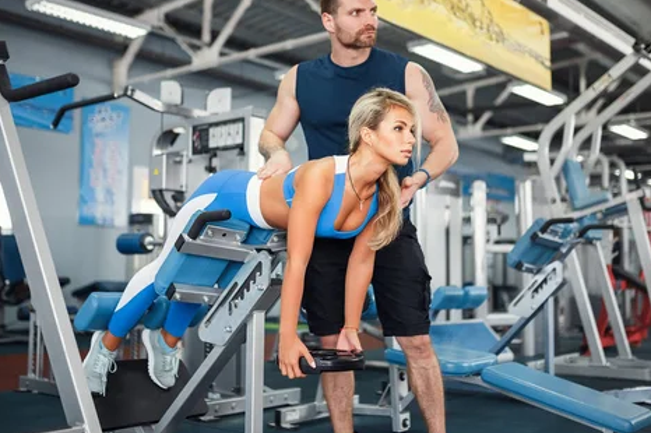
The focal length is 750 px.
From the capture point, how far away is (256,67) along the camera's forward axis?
1046cm

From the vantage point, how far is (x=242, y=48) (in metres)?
9.65

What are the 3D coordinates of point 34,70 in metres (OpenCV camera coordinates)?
(-3.14, -1.57, 8.07)

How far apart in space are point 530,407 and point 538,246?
956 millimetres

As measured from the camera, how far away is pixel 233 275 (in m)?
2.46

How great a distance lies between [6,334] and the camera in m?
7.41

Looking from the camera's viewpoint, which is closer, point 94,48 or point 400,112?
point 400,112

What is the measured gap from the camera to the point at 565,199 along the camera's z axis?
6.93m

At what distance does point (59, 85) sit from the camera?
174 cm

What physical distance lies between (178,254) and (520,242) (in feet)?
8.80

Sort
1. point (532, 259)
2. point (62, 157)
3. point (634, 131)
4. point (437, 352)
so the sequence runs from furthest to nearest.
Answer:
point (634, 131)
point (62, 157)
point (532, 259)
point (437, 352)

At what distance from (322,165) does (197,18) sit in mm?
7099

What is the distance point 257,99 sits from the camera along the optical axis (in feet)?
35.2

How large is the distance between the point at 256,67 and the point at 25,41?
331cm

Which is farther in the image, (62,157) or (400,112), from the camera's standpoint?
(62,157)

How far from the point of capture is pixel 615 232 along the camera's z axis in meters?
8.02

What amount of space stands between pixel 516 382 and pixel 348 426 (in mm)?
786

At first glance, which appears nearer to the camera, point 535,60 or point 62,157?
point 535,60

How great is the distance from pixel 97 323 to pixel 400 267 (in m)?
1.05

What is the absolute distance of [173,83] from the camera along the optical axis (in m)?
4.45

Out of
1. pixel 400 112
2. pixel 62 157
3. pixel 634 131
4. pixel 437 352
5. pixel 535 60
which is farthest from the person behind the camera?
pixel 634 131

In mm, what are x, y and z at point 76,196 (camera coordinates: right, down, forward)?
(-2792, -228, 8404)

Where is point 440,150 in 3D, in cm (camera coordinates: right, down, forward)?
(37, -21, 240)
